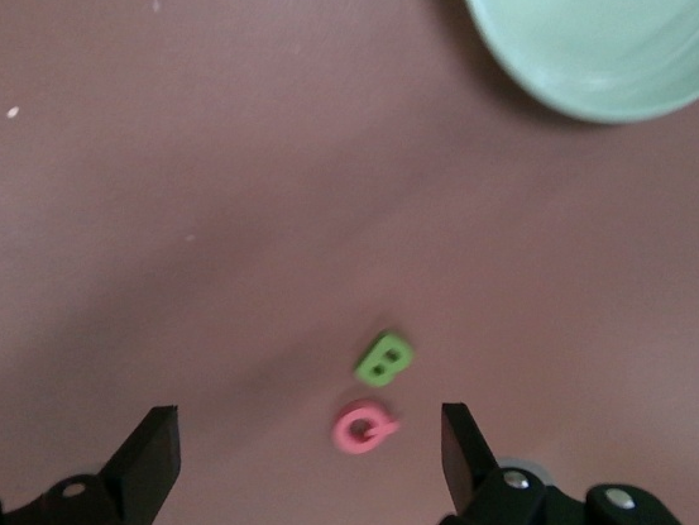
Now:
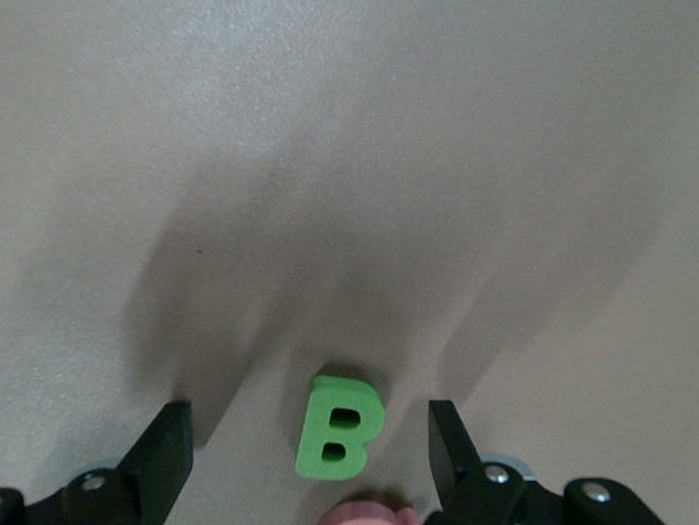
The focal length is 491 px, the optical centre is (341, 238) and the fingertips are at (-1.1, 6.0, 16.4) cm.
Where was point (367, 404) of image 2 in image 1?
[405, 352]
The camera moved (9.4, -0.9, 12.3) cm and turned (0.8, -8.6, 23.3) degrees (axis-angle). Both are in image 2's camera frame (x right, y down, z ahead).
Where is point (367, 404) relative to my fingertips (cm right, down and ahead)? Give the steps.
Same point in image 1: (405, 352)
Lens distortion: small
With the camera's turn undone = (405, 352) rotated by (-0.8, 8.6, -23.3) degrees = (524, 312)
Disparity in x = 524 − 367 = 157 px
Pixels from centre = 524 − 341 = 183 px
Depth = (focal length × move right − pixels from centre × move ahead) / disparity = (491 × 9.4 − 183 × 12.3) / 157 = (4615.4 − 2250.9) / 157 = 2364.5 / 157 = 15.1 cm
Right of the camera = (x − centre x) × depth / focal length = (367 − 341) × 15.1 / 491 = 0.8 cm
Down from the camera = (y − centre y) × depth / focal length = (404 − 238) × 15.1 / 491 = 5.1 cm
From the fingertips = (right, down, depth) − fingertips = (0.8, 5.1, 15.1) − (-1.1, 6.0, 16.4) = (1.9, -0.9, -1.3) cm
Would closing now pinch that exact spot? yes
